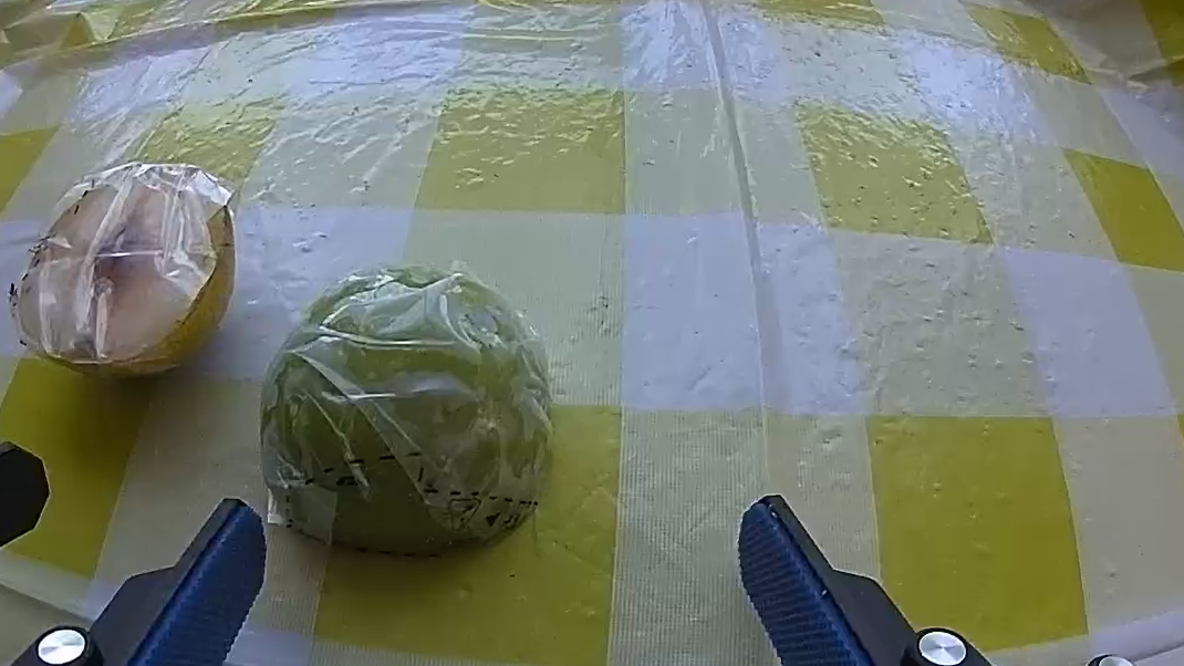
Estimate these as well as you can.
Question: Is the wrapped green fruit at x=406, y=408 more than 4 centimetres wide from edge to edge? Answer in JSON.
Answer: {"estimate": true}

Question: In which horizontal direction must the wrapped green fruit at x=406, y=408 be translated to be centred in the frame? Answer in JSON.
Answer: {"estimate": "right"}

